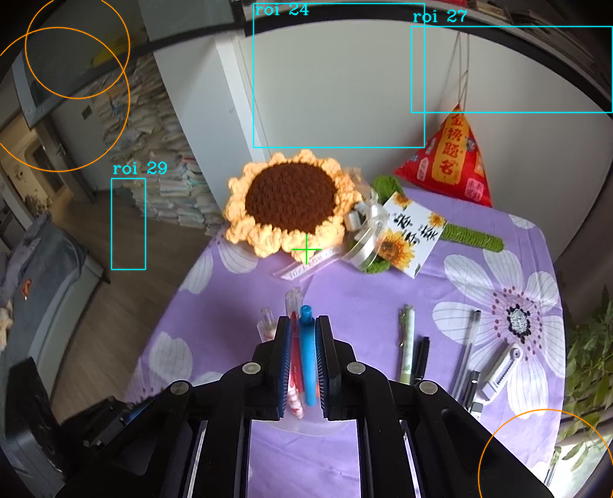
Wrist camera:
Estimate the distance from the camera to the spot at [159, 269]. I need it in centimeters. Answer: The depth of the spot at [159, 269] is 109.1 cm.
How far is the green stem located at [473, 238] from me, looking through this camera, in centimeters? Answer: Seen from the camera, the green stem located at [473, 238] lies at a depth of 27.4 cm.
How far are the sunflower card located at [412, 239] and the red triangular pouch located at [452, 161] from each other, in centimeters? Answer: The distance from the sunflower card located at [412, 239] to the red triangular pouch located at [452, 161] is 22.8 cm.
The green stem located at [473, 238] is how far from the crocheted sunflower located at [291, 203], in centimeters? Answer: The crocheted sunflower located at [291, 203] and the green stem located at [473, 238] sit about 26.3 cm from each other.
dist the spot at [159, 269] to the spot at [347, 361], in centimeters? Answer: The distance separating the spot at [159, 269] and the spot at [347, 361] is roughly 127.8 cm.
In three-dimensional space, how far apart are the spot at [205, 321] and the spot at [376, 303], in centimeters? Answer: A string stretched from the spot at [205, 321] to the spot at [376, 303] would measure 21.9 cm.
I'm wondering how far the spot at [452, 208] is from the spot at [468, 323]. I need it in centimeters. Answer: distance from the spot at [468, 323] to the spot at [452, 208] is roughly 20.0 cm
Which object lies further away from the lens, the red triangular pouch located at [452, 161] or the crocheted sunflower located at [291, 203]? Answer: Of the red triangular pouch located at [452, 161] and the crocheted sunflower located at [291, 203], the one with the larger depth is the red triangular pouch.
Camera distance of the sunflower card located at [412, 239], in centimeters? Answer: The z-distance from the camera to the sunflower card located at [412, 239] is 28.0 cm.
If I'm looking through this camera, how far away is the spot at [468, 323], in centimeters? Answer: The distance from the camera to the spot at [468, 323] comes out to 22.7 cm.
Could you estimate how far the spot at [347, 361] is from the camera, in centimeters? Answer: The image puts the spot at [347, 361] at a depth of 8.5 cm.
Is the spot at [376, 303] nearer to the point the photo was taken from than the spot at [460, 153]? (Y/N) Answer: Y.
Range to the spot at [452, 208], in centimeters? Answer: The spot at [452, 208] appears at a camera distance of 33.2 cm.
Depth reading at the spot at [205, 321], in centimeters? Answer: The camera sees the spot at [205, 321] at a depth of 28.6 cm.
